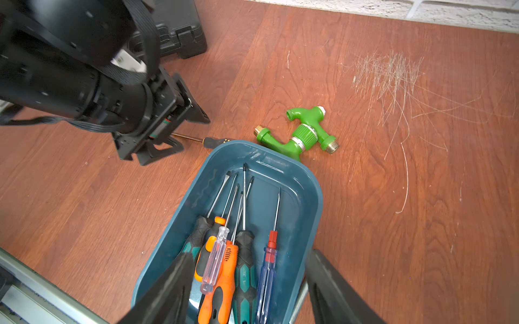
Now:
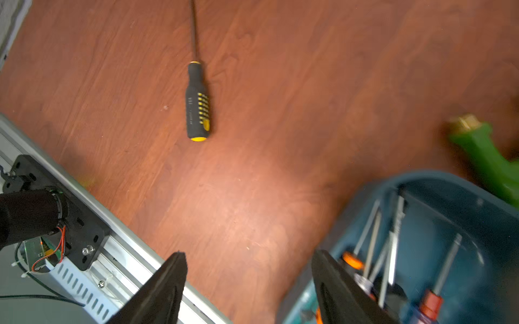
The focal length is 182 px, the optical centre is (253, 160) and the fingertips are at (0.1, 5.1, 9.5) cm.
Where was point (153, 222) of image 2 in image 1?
[60, 257]
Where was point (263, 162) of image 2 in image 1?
[155, 182]
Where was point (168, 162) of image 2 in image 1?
[82, 201]
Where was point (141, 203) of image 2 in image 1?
[51, 243]
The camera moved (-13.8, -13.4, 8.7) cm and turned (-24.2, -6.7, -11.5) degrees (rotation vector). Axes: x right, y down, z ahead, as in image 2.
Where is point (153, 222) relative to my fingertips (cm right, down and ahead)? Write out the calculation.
Match in image 1: (60, 257)
Lens distortion: small
Without the rotation = (60, 257) rotated by (24.2, 6.7, 11.5) degrees = (107, 137)
Disparity in y = 137 - 222 = -85 px
Pixels from centre = 137 - 160 = -23 px
Depth = (focal length · move down - pixels from centre · move ahead) / disparity = (182 · (-13.4) - (-23) · 8.7) / (-85) = (-2438.8 - (-200.1)) / (-85) = -2238.7 / (-85) = 26.3 cm
Right of the camera ≈ -14.4 cm
Down from the camera ≈ 8.4 cm
From the fingertips = (right, down, depth) - fingertips = (-14.4, 8.4, 26.3) - (0.1, 5.1, 9.5) = (-14.5, 3.3, 16.8) cm
Would closing now pinch that exact spot? no
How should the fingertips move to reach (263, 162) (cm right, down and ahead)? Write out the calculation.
Match in image 1: (155, 182)
Lens distortion: small
Without the rotation = (155, 182) rotated by (24.2, 6.7, 11.5) degrees = (182, 86)
Disparity in x = 182 - 263 = -81 px
Pixels from centre = 182 - 253 = -71 px
Depth = (focal length · move right - pixels from centre · move ahead) / disparity = (182 · (-13.8) - (-71) · 8.7) / (-81) = (-2511.6 - (-617.7)) / (-81) = -1893.9 / (-81) = 23.4 cm
Right of the camera = (x - centre x) · depth / focal length = (263 - 253) · 23.4 / 182 = 1.3 cm
Down from the camera = (y - centre y) · depth / focal length = (162 - 160) · 23.4 / 182 = 0.3 cm
From the fingertips = (right, down, depth) - fingertips = (1.3, 0.3, 23.4) - (0.1, 5.1, 9.5) = (1.2, -4.8, 13.9) cm
Would closing now pinch that exact spot? no
